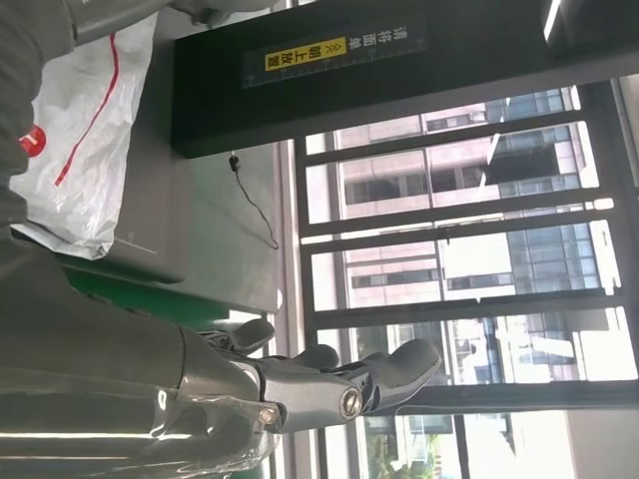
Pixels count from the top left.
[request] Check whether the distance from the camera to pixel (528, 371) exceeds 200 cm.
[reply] Yes.
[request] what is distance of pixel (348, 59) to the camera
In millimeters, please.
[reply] About 461 mm.
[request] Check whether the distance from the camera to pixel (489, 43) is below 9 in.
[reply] No.
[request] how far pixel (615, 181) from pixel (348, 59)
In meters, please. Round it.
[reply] About 2.71 m.
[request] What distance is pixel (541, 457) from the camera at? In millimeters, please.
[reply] About 2409 mm.
